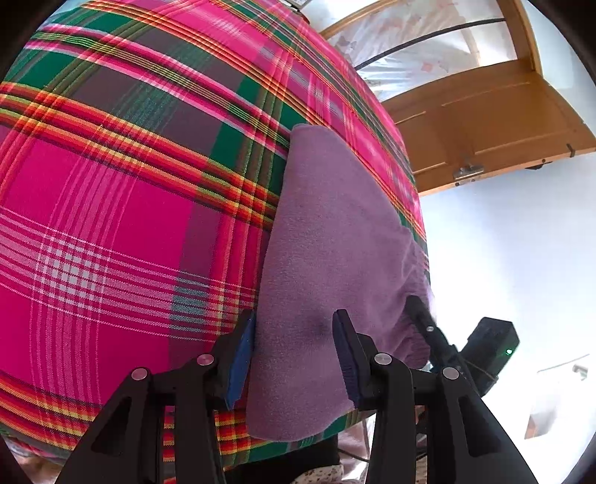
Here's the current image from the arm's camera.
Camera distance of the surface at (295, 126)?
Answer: approx. 177 mm
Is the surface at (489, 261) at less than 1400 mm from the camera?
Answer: yes
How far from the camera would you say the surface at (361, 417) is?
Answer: approx. 191 mm
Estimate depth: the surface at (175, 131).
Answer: approx. 108 mm
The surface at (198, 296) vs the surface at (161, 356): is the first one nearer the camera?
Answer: no
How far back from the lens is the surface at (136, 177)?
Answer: approx. 90 mm
